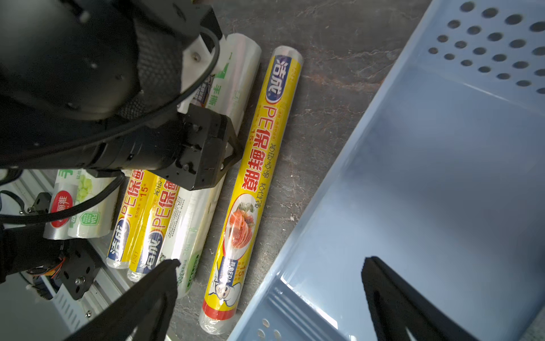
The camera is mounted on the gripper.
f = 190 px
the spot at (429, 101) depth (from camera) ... 20 cm
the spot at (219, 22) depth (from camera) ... 30 cm
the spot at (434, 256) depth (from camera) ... 19 cm
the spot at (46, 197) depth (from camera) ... 35 cm
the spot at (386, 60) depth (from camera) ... 22 cm
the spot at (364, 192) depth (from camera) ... 21 cm
